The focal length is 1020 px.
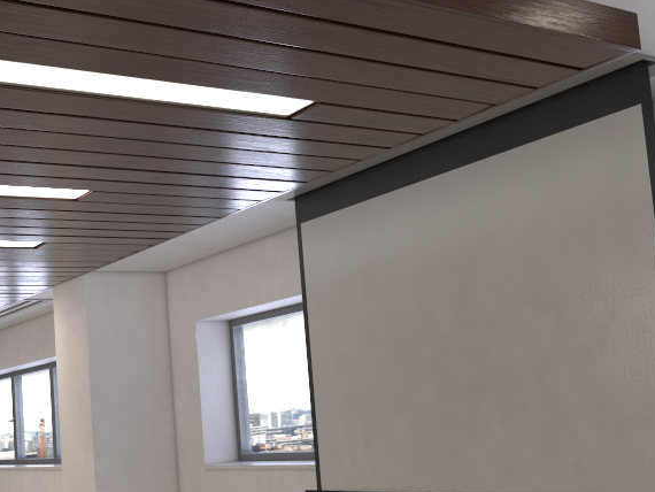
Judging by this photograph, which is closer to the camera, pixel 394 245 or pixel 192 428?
pixel 394 245

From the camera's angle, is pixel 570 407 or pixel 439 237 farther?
pixel 439 237

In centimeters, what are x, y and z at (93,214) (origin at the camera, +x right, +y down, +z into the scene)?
(-118, -16, 529)

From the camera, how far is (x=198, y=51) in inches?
121

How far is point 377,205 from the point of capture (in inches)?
264

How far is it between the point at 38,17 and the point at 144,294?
8.06m

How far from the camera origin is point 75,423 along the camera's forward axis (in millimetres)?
10484

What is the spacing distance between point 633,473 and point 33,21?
3.56m

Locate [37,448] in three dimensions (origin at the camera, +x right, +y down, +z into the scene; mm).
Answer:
(-4278, 3007, 15336)

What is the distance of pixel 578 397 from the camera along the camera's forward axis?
5.22m

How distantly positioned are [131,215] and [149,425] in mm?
5473

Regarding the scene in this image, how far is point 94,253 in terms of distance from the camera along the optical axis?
650 cm

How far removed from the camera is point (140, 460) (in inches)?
406

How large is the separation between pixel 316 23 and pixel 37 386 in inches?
530

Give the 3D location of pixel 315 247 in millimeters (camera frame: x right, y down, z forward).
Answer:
(-83, 14, 7316)

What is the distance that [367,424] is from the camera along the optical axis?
6754mm

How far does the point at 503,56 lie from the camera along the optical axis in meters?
3.29

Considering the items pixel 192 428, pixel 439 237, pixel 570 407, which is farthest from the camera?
pixel 192 428

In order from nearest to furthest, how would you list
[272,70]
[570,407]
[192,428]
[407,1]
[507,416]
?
[407,1] → [272,70] → [570,407] → [507,416] → [192,428]

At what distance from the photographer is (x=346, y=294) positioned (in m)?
6.98

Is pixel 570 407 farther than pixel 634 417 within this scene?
Yes

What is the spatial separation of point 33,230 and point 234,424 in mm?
5093

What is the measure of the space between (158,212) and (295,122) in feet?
5.52
